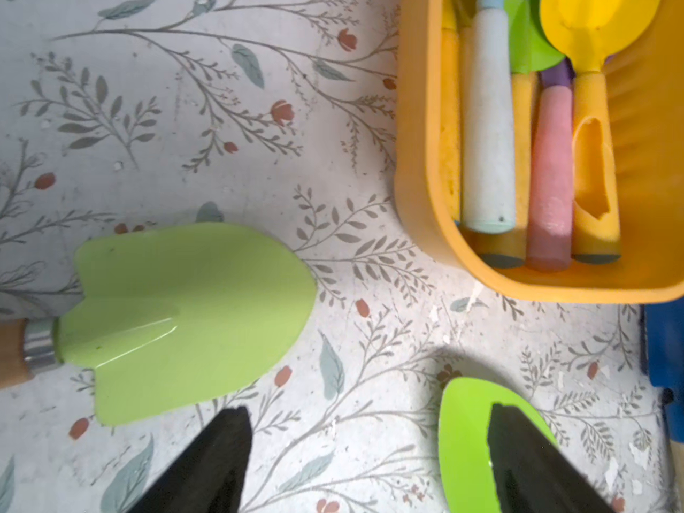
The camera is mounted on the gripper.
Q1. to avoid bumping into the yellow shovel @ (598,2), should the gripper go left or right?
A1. Left

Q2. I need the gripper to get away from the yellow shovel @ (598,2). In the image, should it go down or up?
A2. Down

